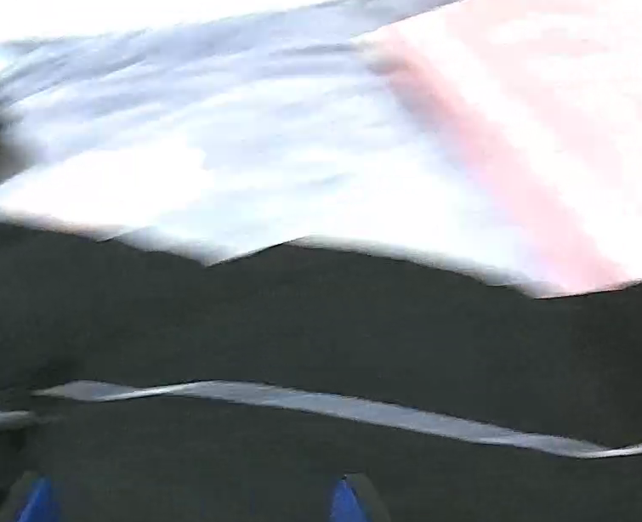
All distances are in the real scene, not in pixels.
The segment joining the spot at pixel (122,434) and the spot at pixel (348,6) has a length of 0.79 meters.
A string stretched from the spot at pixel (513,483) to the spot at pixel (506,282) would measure 0.14 meters.
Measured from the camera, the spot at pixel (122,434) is 0.20 meters away.
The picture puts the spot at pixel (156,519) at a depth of 0.17 meters.
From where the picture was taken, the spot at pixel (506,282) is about 0.31 meters away.
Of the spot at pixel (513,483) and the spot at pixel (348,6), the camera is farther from the spot at pixel (348,6).
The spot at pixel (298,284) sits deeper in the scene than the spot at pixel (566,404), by 0.04 meters.
